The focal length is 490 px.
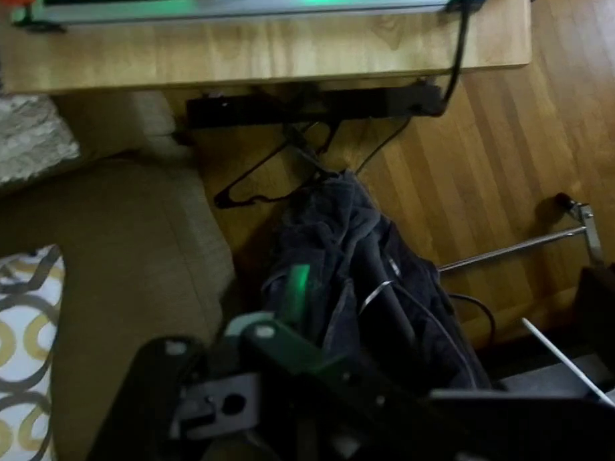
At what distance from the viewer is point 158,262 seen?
0.93m

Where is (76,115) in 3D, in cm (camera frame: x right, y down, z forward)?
(-37.6, -18.8, 84.2)

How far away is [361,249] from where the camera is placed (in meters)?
1.16

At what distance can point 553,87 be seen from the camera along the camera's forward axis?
122.8 centimetres

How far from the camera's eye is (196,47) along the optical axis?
57.5 cm

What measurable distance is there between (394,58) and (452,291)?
0.89 meters

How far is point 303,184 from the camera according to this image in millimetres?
1313

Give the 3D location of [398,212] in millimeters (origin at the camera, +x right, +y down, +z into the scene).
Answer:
(245, -50, 1309)

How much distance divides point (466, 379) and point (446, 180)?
0.63 meters

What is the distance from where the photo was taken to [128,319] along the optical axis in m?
0.93

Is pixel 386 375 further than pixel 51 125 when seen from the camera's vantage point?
Yes

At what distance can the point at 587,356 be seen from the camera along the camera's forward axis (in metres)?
0.86

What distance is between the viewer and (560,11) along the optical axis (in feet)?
3.96

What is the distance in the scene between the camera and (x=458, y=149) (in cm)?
127.2

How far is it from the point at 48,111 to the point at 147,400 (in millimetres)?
802

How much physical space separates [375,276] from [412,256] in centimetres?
16.5

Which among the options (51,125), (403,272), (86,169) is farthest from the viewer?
(403,272)

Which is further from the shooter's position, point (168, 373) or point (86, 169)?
point (86, 169)

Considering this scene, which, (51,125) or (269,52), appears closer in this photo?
(269,52)

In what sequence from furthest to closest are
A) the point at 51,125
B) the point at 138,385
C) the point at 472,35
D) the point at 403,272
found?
the point at 403,272 → the point at 51,125 → the point at 472,35 → the point at 138,385

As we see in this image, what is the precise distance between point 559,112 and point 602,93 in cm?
11.8

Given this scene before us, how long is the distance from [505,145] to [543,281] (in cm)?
38.2

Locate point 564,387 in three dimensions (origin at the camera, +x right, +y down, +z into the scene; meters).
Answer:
(0.479, 0.293, 0.876)
